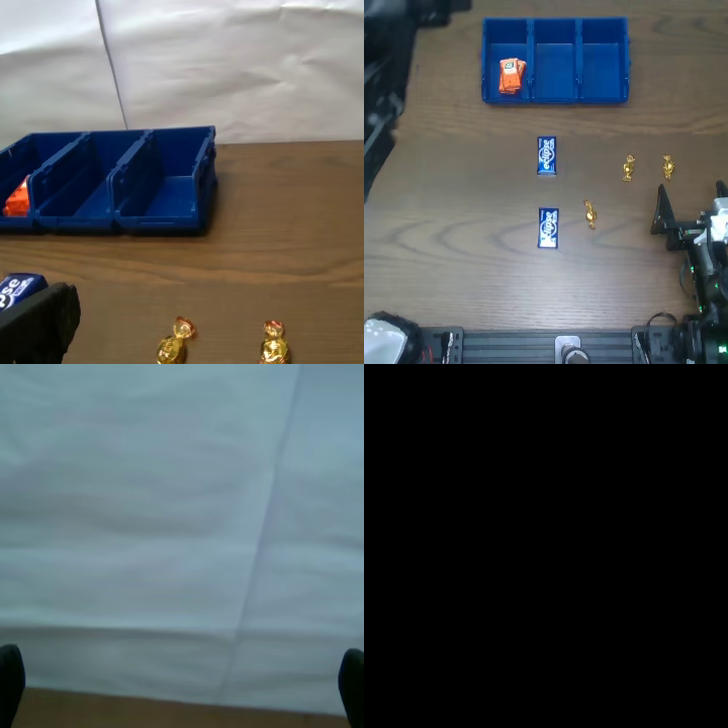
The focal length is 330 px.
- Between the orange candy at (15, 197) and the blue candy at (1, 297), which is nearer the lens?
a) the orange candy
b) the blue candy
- b)
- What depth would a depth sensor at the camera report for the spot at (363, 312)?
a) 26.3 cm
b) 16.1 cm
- a)
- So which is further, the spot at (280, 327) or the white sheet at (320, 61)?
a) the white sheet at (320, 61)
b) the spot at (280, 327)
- a)
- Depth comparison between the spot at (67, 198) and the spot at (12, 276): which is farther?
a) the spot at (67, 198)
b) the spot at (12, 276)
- a)
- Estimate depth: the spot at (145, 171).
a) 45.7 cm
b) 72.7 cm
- a)
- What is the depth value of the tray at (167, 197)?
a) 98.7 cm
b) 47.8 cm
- b)
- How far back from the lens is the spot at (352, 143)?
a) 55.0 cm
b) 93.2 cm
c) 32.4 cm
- a)
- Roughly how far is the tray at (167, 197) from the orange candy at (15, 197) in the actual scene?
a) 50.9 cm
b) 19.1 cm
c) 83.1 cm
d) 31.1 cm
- b)
